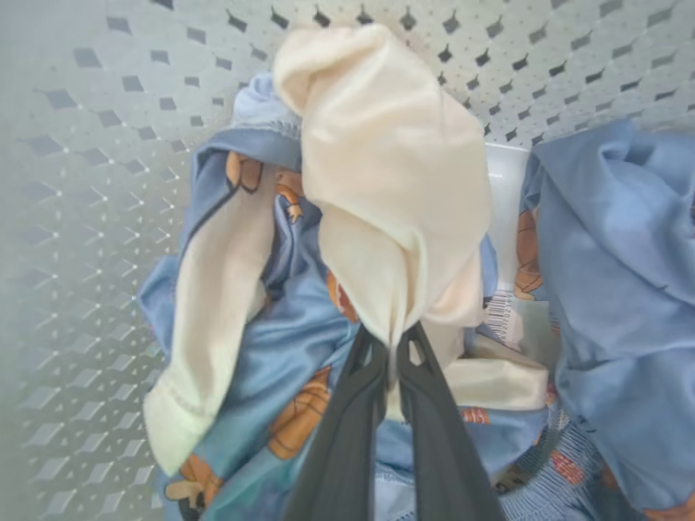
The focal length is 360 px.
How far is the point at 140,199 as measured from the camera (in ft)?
0.492

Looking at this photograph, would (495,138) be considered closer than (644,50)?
No

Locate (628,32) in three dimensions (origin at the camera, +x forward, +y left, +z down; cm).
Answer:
(8.4, -7.2, -6.0)

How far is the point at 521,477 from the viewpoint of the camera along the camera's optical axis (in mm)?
167

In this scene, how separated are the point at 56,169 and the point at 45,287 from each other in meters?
0.037

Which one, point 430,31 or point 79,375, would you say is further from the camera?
point 79,375

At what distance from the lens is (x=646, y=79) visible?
3.86 inches

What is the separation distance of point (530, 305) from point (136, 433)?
19.8 centimetres

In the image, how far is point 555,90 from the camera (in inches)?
4.55

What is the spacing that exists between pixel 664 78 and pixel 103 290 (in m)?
0.204

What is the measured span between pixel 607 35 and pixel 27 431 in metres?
0.206

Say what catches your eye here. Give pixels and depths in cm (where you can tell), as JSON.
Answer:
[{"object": "paper label", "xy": [502, 319], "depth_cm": 18.3}, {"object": "cream cloth", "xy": [394, 181]}]

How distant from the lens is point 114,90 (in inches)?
4.37

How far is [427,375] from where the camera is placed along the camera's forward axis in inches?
3.02

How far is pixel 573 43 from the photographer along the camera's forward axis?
0.093 metres

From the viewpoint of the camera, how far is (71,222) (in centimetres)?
12.3

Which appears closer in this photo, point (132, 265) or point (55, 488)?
point (55, 488)

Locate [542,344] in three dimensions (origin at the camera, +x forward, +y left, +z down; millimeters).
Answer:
(179, -105, 46)
